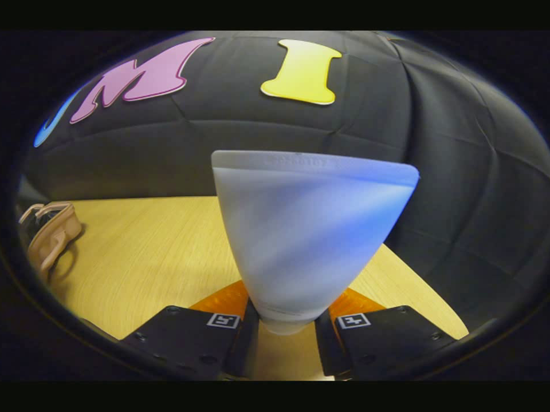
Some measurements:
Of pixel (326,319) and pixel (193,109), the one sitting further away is pixel (193,109).
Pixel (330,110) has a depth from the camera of 347 mm.
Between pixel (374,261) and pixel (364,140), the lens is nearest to pixel (374,261).
